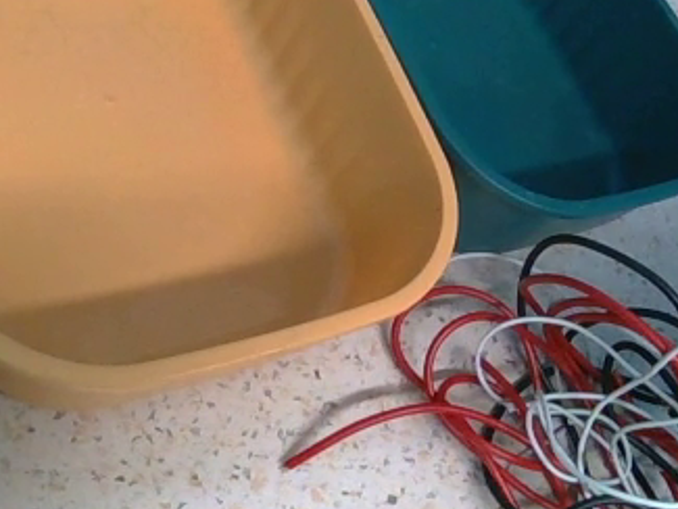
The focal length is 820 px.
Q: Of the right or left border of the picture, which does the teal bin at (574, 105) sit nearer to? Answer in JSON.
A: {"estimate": "right"}
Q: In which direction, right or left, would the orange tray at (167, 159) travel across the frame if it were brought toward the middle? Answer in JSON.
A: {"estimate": "right"}
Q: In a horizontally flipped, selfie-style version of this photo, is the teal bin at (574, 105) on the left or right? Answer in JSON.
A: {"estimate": "left"}
